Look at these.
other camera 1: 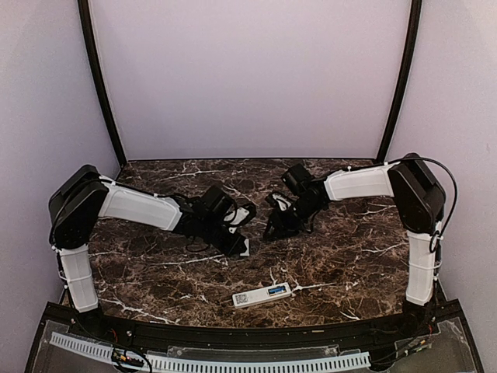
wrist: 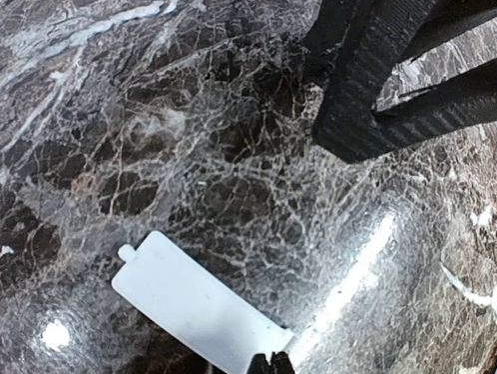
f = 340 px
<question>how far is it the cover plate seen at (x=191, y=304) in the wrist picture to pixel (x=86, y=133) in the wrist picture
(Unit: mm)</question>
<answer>66 millimeters</answer>
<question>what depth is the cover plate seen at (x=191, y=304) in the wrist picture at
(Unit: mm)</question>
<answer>106 millimeters</answer>
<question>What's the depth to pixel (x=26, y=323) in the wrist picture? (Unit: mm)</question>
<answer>92 millimeters</answer>
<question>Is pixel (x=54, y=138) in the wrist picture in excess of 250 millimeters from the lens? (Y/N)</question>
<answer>N</answer>
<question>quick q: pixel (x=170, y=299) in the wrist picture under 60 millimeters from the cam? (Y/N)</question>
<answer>N</answer>
